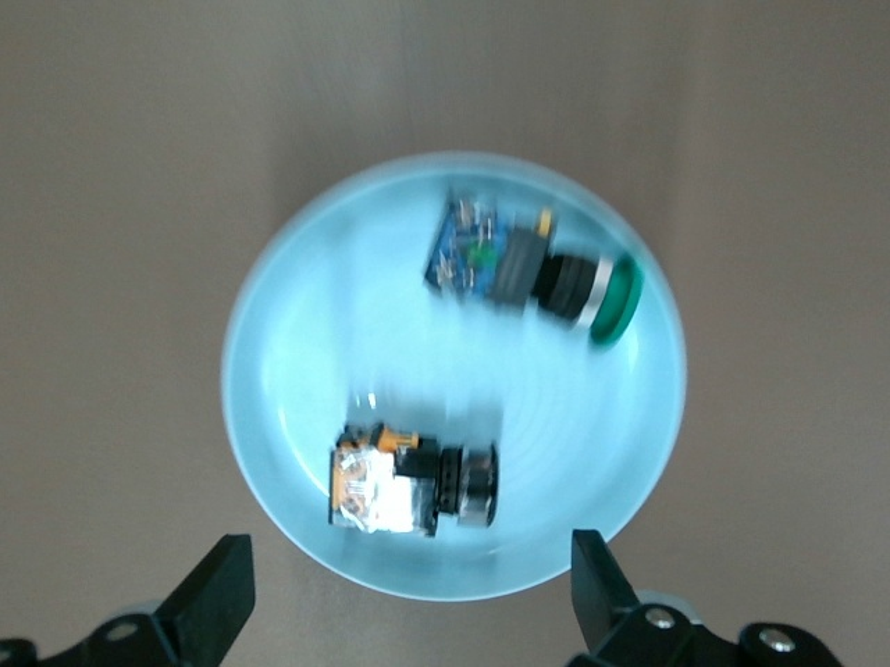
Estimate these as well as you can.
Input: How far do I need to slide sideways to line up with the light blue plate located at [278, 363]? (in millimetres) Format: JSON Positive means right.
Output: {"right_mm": -61}
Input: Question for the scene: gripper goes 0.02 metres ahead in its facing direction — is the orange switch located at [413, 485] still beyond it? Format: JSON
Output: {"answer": true}
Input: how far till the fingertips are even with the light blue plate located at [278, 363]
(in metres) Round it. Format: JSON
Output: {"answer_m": 0.07}
